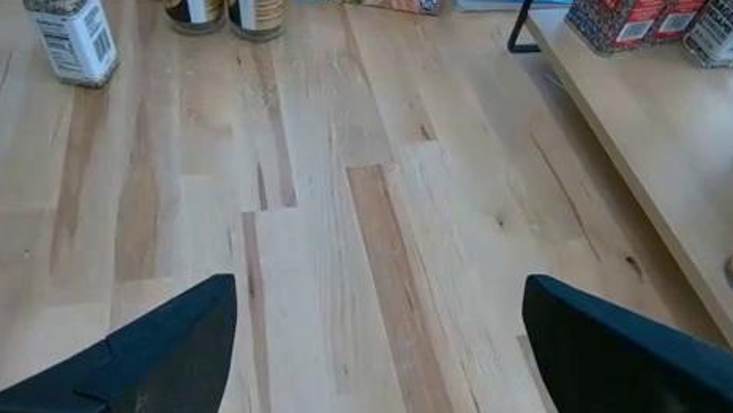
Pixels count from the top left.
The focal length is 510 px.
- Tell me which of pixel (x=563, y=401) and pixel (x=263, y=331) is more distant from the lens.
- Pixel (x=263, y=331)
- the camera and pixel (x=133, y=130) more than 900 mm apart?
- No
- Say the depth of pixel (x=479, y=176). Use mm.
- 435 mm
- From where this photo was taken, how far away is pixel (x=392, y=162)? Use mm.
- 431 mm
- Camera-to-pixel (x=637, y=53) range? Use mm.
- 486 mm
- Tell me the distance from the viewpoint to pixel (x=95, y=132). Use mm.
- 410 mm
